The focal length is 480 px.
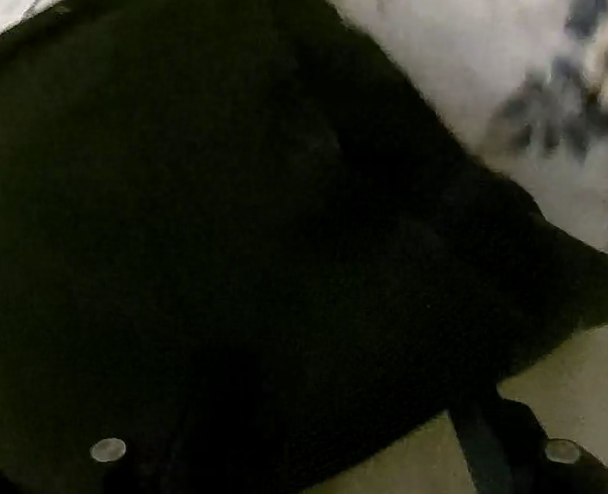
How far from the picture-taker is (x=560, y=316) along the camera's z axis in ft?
0.314

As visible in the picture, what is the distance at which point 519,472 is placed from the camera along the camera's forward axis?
0.071m

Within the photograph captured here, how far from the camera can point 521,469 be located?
0.233 feet

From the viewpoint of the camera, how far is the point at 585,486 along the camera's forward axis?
63mm
